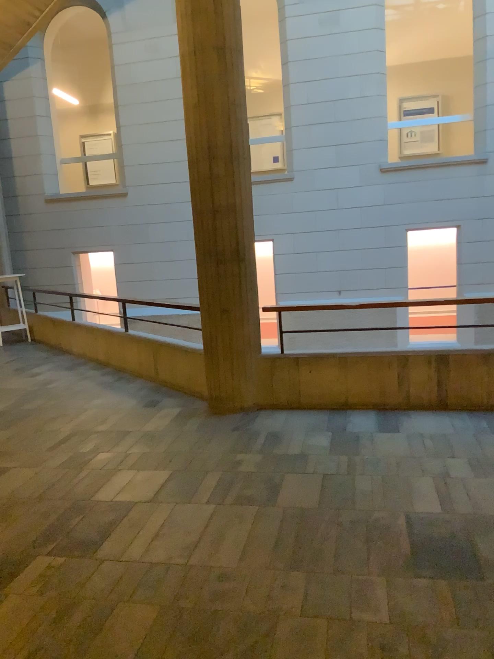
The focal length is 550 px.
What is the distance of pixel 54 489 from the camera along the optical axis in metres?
3.53

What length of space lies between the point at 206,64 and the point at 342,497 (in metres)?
3.48

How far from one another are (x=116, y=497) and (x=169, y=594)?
3.57 feet

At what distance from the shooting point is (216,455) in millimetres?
3951

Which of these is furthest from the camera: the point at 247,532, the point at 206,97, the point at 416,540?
the point at 206,97

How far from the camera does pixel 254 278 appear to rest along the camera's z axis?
4957mm

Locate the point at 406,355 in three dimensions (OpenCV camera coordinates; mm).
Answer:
(1407, 289, 4781)

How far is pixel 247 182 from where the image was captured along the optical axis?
15.9 ft

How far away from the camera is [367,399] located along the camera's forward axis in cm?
477

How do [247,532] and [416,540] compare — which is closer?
[416,540]

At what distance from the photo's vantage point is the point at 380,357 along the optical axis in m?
4.82

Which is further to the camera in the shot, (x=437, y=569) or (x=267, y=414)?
(x=267, y=414)

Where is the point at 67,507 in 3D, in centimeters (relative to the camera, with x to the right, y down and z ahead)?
(-107, 111, 327)

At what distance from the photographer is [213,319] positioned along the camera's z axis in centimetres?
480

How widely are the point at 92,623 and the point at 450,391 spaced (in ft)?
11.2

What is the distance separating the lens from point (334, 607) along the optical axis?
7.40 feet

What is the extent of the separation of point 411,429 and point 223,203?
240 cm

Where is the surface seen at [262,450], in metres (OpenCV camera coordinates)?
(0.12, 0.94, 3.99)

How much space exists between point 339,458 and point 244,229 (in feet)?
7.03

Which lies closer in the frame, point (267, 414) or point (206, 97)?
point (206, 97)

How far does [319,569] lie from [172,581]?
67cm

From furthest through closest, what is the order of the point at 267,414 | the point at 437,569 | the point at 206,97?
the point at 267,414
the point at 206,97
the point at 437,569

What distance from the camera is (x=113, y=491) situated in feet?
11.3
